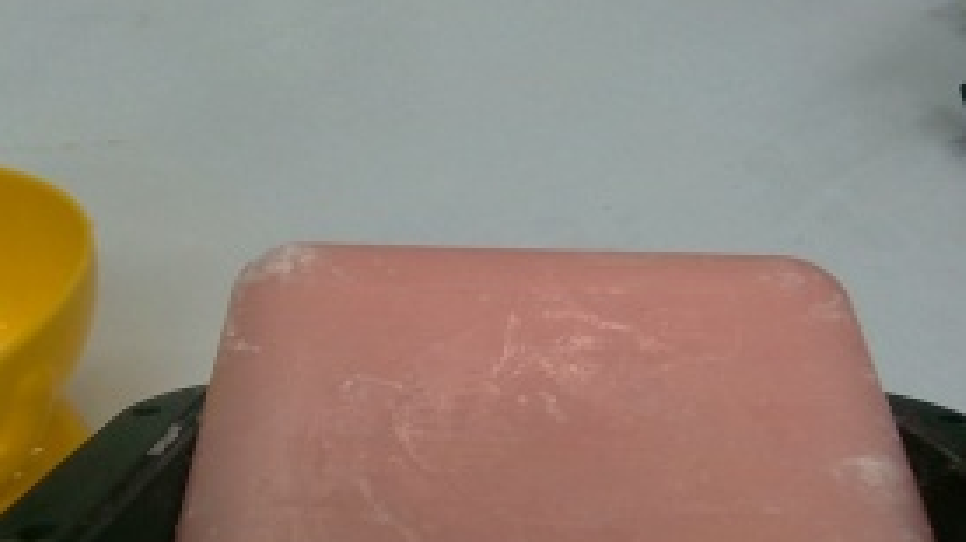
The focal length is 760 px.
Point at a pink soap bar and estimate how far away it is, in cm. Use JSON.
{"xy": [554, 501], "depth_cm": 7.3}
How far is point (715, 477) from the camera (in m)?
0.075
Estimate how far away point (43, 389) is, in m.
0.135
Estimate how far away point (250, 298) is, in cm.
8.6
